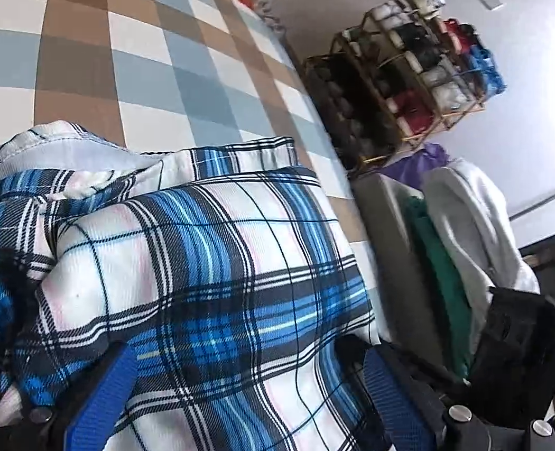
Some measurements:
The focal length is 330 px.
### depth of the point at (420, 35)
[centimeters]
It's roughly 113.7cm from the lens.

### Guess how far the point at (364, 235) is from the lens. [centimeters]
About 45.1cm.

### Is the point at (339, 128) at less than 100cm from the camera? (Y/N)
N

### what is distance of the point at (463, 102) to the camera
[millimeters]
1092mm or so.

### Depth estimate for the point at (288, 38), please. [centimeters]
Somewhere near 187.6cm.

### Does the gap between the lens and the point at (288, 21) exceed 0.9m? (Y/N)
Y

